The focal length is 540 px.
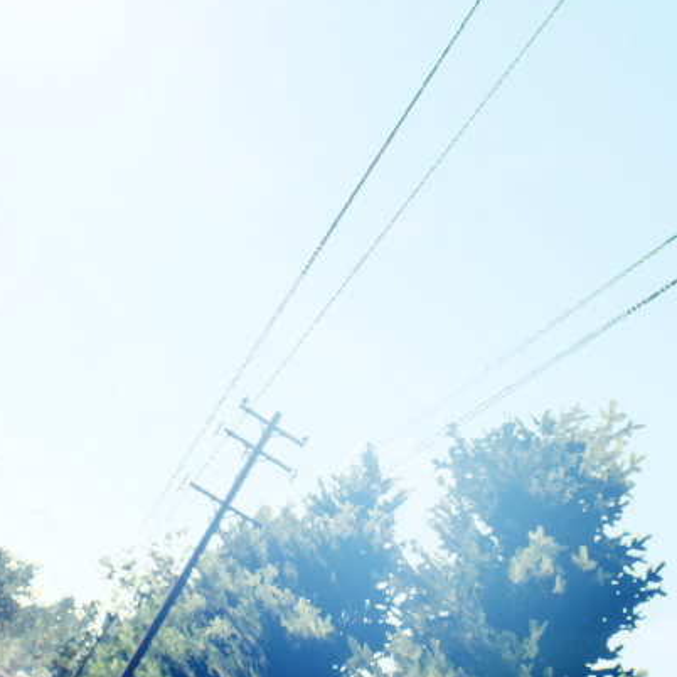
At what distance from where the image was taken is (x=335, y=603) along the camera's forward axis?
9.38m

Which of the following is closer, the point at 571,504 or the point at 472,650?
the point at 472,650

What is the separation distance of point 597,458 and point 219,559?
55.9ft

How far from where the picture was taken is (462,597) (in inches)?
200

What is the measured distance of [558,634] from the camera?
4876 millimetres

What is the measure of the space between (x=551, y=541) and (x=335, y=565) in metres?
5.92

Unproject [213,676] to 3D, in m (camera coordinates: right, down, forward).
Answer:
(-3.00, 8.20, 12.08)

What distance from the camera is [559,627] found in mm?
4844

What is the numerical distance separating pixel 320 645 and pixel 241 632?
194cm

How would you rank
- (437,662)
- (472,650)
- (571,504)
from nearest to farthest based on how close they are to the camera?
(437,662) → (472,650) → (571,504)

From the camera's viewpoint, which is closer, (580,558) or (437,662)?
(437,662)

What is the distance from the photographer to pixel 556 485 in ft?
17.7

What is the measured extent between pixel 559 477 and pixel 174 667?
38.5 feet

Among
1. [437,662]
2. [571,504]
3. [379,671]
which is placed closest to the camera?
[437,662]

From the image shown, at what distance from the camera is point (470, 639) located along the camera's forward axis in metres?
5.02

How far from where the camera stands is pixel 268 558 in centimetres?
1537

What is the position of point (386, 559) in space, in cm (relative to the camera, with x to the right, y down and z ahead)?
(99, 456, 1042)

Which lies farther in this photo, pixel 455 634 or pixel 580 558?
pixel 455 634

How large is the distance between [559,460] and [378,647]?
5856 mm

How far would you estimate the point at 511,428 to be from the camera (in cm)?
617

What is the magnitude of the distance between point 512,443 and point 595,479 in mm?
991

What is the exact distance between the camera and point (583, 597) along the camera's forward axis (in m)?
4.68

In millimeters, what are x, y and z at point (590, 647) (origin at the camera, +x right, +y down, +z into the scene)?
(2326, 2879, 4644)
